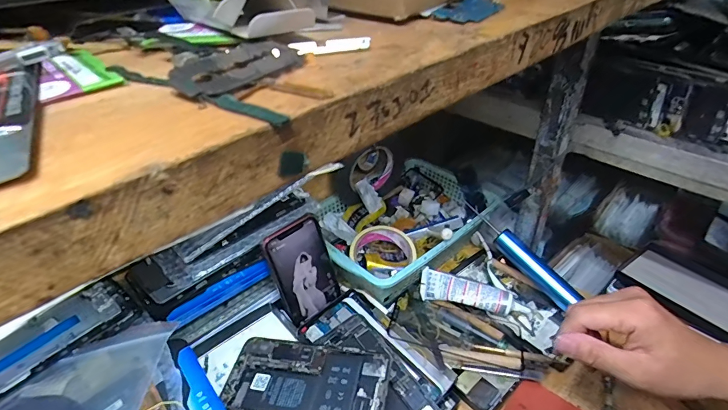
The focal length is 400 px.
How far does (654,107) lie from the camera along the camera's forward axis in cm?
38.9

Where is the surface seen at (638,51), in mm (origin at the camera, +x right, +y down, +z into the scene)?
(269, -150, 392)

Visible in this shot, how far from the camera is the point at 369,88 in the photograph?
0.111m

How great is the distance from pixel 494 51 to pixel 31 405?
1.264ft

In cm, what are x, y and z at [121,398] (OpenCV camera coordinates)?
(-17.7, 14.1, 29.4)

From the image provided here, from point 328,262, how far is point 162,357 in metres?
0.219

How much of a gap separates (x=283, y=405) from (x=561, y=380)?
0.303m

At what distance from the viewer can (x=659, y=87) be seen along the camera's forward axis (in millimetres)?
368

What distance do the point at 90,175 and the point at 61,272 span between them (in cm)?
1.9

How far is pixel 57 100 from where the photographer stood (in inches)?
4.14

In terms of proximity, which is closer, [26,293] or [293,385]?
[26,293]

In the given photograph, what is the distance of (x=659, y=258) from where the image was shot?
559mm

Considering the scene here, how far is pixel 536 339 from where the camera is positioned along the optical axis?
48.3 cm

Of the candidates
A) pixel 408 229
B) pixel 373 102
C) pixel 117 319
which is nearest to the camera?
pixel 373 102

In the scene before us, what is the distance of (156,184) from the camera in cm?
8.0

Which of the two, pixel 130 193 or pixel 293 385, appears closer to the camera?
pixel 130 193

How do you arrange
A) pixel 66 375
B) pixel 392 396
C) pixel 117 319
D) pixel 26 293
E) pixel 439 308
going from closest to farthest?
pixel 26 293, pixel 66 375, pixel 117 319, pixel 392 396, pixel 439 308

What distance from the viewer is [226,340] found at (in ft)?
1.422

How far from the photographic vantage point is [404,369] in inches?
16.92

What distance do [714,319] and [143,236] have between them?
59.6cm

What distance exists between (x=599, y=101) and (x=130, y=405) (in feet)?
1.662

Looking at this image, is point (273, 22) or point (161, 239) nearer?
point (161, 239)

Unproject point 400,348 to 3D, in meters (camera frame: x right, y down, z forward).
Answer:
(0.041, 0.164, 0.459)
